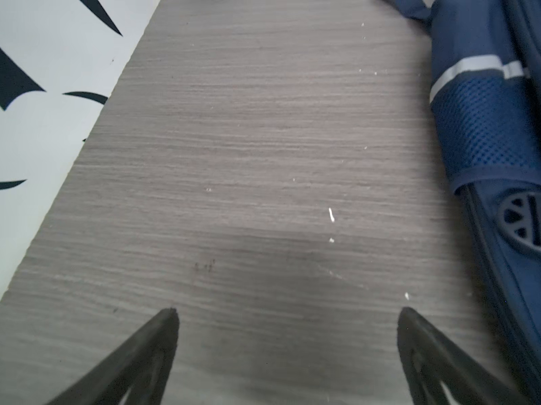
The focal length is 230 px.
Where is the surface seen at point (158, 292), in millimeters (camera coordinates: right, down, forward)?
(-78, 59, 165)

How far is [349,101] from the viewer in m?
0.205

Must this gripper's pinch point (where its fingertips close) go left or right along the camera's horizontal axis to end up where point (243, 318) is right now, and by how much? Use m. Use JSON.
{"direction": "left", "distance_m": 0.021}

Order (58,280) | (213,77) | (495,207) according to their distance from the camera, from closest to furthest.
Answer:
(495,207) < (58,280) < (213,77)

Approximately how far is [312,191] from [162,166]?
13.9 cm

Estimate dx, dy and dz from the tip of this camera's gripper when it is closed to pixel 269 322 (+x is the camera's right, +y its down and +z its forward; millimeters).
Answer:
(-5, 23, 50)

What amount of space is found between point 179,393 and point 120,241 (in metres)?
0.112

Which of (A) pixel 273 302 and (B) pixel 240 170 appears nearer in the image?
(A) pixel 273 302

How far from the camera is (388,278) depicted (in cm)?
14.4

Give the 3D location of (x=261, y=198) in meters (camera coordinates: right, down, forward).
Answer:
(-0.006, -0.003, 0.181)

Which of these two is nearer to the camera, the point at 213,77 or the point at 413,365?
the point at 413,365

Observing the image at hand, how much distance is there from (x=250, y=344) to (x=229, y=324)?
0.018m

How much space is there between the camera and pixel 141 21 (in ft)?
1.060

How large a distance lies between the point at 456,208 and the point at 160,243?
0.219 meters

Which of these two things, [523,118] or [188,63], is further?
[188,63]

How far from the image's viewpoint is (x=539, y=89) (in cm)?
12.6

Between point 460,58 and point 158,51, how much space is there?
1.051ft

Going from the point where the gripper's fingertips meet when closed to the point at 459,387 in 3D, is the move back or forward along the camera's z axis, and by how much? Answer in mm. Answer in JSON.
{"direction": "back", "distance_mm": 34}

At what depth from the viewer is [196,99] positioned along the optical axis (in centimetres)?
24.0

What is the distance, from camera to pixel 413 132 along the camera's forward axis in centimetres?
18.1

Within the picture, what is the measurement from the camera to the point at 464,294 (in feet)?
0.439

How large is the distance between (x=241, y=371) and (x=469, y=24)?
27.4 cm

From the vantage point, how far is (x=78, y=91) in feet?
0.917

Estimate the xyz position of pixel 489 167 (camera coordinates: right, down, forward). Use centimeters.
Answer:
(12.7, -1.9, 12.4)

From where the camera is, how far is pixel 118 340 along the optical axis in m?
0.158

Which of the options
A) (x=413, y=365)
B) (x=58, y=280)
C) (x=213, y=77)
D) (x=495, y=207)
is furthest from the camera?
(x=213, y=77)

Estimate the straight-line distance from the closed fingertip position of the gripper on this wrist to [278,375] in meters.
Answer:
0.060
